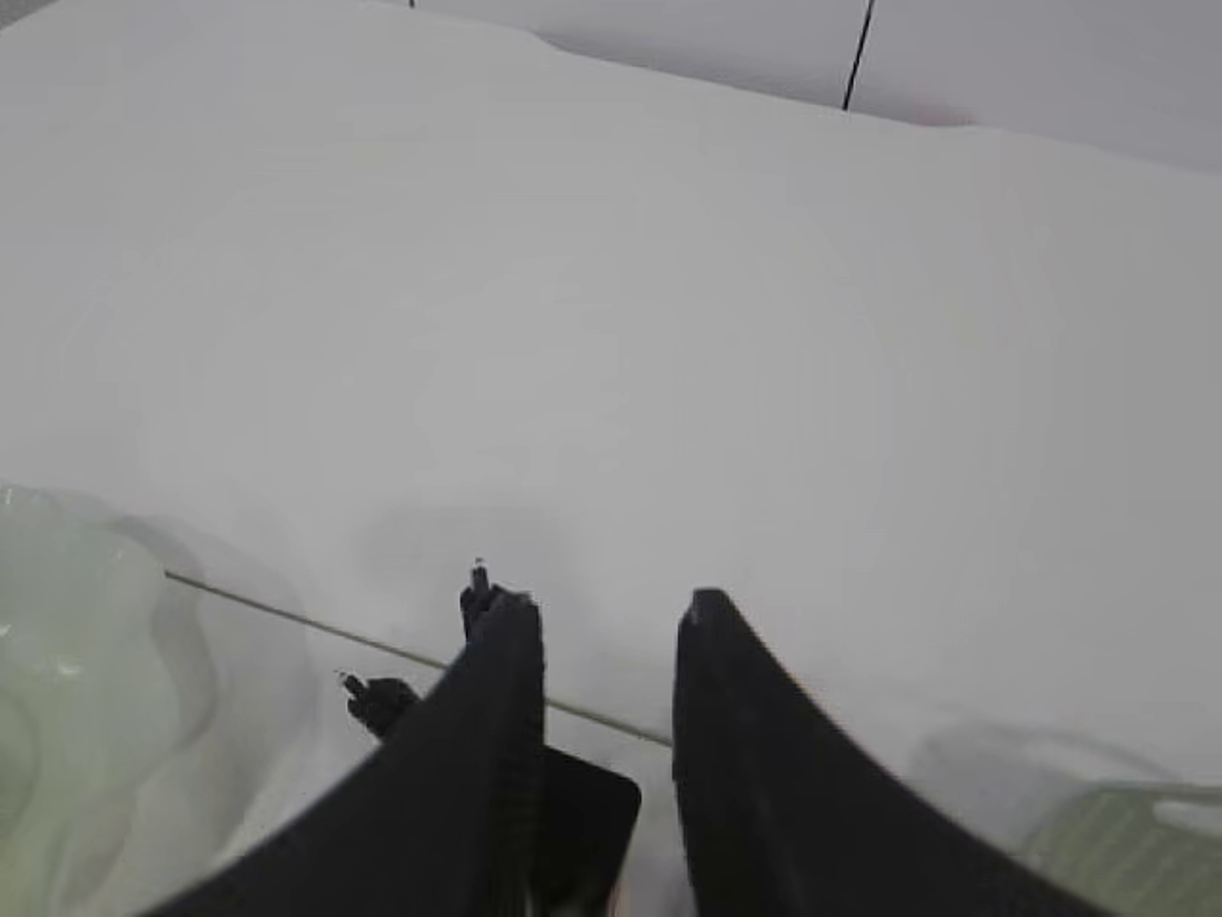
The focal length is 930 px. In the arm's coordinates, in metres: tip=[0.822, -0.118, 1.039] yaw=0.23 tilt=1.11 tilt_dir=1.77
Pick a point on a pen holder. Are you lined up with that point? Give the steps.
Pen holder: at (596, 824)
Where the gripper would land if lowered vertically: below the image
Error right in the image ≈ 0.010 m
Error up in the image ≈ 0.024 m
Image right, in the arm's axes = (cos(yaw), sin(yaw)) = (cos(0.23), sin(0.23)) = (0.974, 0.228)
Image up, in the arm's axes = (-sin(yaw), cos(yaw)) = (-0.228, 0.974)
Move = error right × image right + error up × image up = 0.010 × (0.974, 0.228) + 0.024 × (-0.228, 0.974) = (0.004, 0.026) m
Target = tip + move = (0.822, -0.118) + (0.004, 0.026) = (0.826, -0.092) m
Distance to move = √(0.004² + 0.026²) = 0.026 m
Lined up (within 0.02 m)? 0.026 ≥ 0.02, so no
